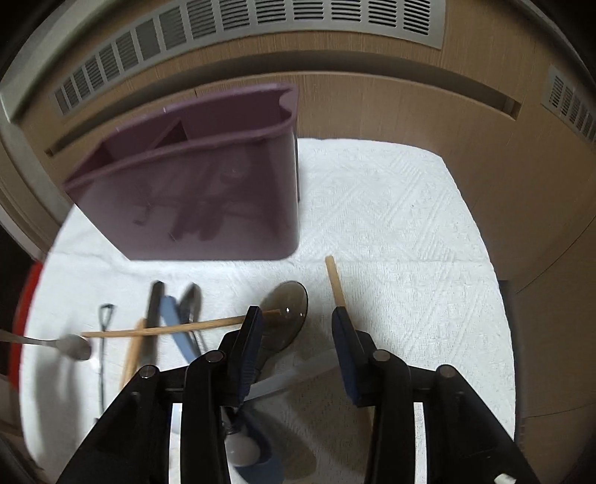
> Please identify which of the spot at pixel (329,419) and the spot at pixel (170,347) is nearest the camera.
Pretty sure it's the spot at pixel (329,419).
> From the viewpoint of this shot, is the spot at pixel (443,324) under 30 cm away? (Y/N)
Y.
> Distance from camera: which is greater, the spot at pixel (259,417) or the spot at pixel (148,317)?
the spot at pixel (148,317)
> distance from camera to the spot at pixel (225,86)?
21.0 cm.
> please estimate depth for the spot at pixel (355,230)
Its depth is about 18.6 cm.
